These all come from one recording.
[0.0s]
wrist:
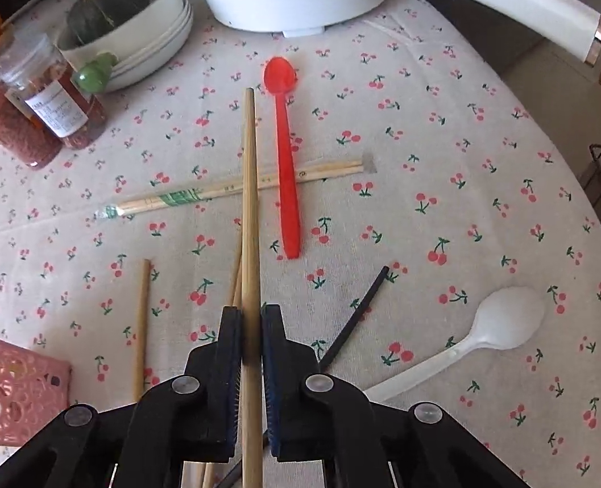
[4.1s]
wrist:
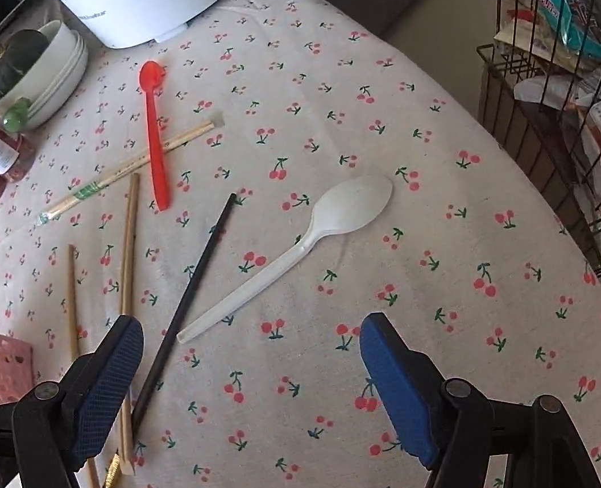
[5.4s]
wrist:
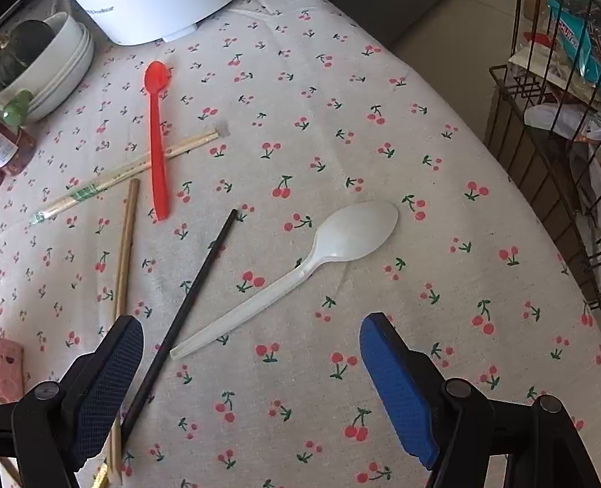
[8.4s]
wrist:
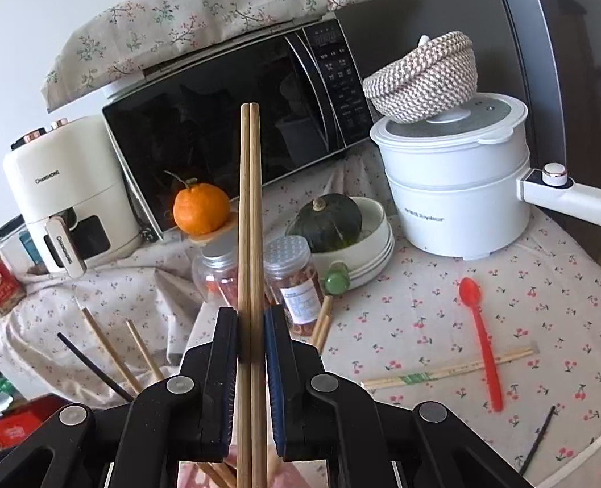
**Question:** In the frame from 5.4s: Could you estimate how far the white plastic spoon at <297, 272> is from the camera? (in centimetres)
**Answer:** The camera is 20.2 cm from the white plastic spoon at <297, 272>.

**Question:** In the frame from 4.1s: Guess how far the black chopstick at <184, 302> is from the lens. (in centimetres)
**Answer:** Looks like 21.1 cm.

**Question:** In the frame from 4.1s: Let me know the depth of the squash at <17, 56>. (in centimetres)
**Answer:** The camera is 27.3 cm from the squash at <17, 56>.

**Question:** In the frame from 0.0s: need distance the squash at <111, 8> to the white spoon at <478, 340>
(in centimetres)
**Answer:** Just about 41.0 cm.

